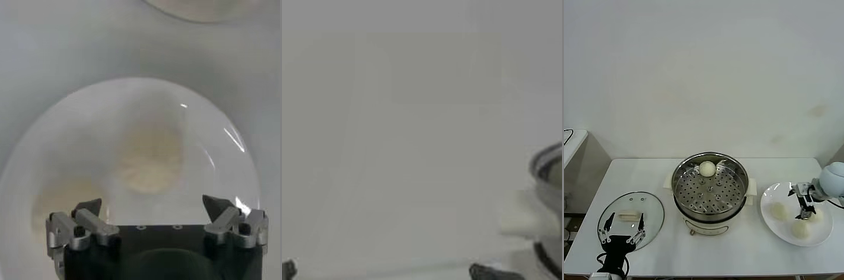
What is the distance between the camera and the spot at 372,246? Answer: about 71.7 cm
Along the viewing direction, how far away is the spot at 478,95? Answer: about 68.7 cm
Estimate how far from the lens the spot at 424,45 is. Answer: about 67.4 cm
